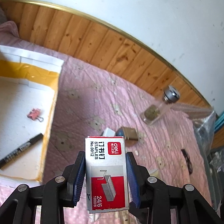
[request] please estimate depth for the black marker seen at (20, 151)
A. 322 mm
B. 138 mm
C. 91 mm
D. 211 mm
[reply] D. 211 mm
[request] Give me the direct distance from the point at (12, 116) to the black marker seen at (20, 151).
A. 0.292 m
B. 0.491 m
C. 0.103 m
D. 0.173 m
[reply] C. 0.103 m
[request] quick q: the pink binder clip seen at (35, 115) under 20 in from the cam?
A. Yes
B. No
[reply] A. Yes
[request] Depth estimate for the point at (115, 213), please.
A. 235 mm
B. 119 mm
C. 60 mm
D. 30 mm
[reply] A. 235 mm
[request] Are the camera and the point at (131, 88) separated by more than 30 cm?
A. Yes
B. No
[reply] A. Yes
